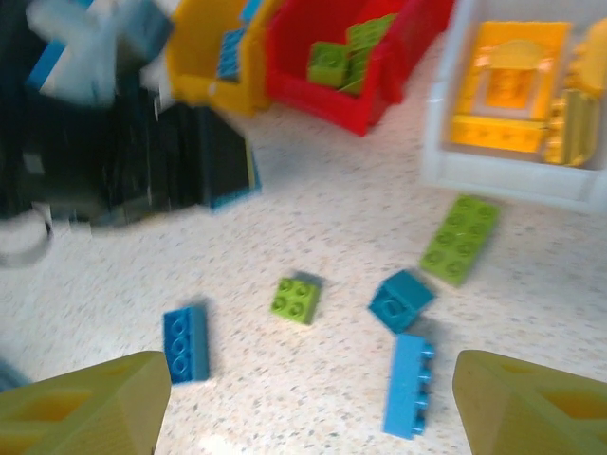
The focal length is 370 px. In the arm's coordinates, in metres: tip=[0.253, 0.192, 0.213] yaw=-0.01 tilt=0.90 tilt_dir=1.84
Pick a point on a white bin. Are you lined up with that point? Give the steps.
White bin: at (512, 186)
Where the gripper would land if it went straight down: (399, 378)
Offset right in the picture ≈ 0.091 m
Offset up in the picture ≈ 0.121 m
Picture right, in the arm's axes = (cos(yaw), sin(yaw)) = (cos(-0.01), sin(-0.01)) = (1.000, -0.010)
Picture up, in the arm's axes = (-sin(yaw), cos(yaw)) = (0.010, 1.000)
Move = offset right * picture right + offset up * picture up = 0.091 * (1.000, -0.010) + 0.121 * (0.010, 1.000) = (0.092, 0.120) m
Goal = tip + move = (0.253, 0.192) + (0.092, 0.120) = (0.345, 0.312) m
Distance to move = sqrt(0.092^2 + 0.120^2) = 0.151 m
Lined up (within 0.02 m)? 0.151 >= 0.02, so no
